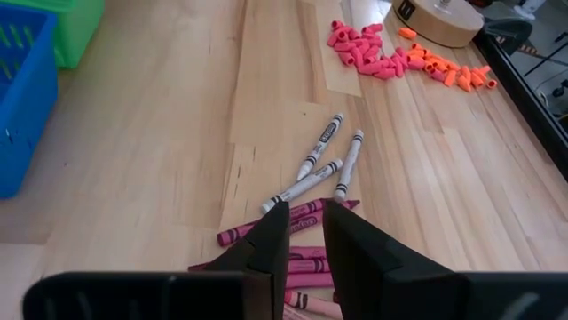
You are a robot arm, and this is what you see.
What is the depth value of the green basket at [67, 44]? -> 20.1cm
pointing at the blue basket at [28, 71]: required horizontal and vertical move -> left 14.3cm, then up 4.8cm
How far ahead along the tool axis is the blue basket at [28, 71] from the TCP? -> 5.9cm
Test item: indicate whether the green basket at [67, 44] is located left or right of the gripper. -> left
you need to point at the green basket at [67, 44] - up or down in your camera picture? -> up
